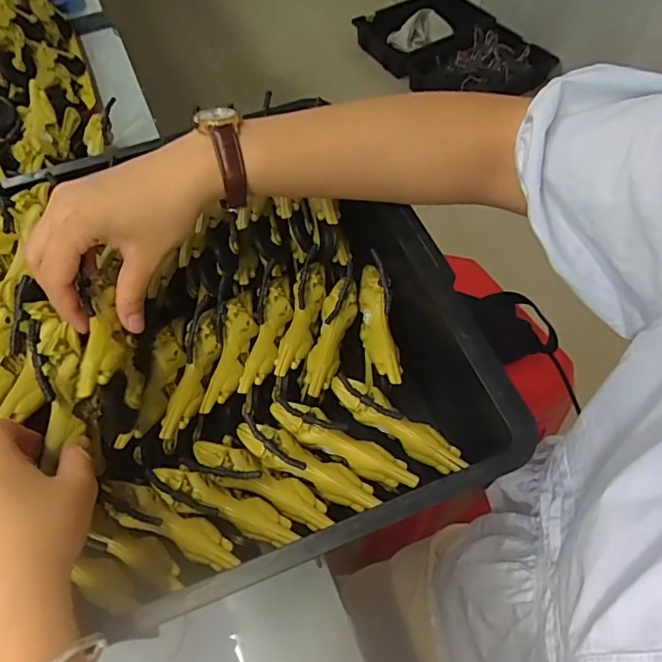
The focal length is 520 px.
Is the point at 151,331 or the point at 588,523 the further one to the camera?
the point at 151,331

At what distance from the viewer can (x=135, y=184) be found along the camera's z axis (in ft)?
0.95

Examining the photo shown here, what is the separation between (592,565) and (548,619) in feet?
0.38

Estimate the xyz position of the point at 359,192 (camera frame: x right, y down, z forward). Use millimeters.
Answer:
(18, -91, 341)

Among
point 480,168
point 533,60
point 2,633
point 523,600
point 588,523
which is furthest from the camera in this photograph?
point 533,60

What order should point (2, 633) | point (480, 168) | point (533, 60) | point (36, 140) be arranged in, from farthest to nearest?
point (533, 60)
point (36, 140)
point (480, 168)
point (2, 633)

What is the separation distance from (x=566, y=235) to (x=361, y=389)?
157mm

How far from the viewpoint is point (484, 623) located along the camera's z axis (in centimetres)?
39.3

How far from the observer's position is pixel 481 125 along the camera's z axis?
32.1 cm

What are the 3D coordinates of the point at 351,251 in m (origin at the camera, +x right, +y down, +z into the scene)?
(0.016, -0.064, 0.414)

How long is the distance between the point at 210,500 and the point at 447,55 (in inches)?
74.73

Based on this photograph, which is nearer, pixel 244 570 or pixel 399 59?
pixel 244 570

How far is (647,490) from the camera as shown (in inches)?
8.64

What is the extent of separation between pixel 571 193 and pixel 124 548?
32.4cm

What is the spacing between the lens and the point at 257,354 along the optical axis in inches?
14.57

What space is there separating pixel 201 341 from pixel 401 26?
1964 mm

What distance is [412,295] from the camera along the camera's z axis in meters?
0.40

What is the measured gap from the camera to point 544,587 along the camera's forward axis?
1.104ft

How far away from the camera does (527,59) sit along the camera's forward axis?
5.947 ft

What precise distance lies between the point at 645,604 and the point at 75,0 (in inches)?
34.00

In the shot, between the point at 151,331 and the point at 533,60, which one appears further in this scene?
the point at 533,60

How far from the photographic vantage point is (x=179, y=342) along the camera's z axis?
37.8 cm

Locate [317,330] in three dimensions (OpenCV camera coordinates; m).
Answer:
(-0.011, 0.000, 0.403)
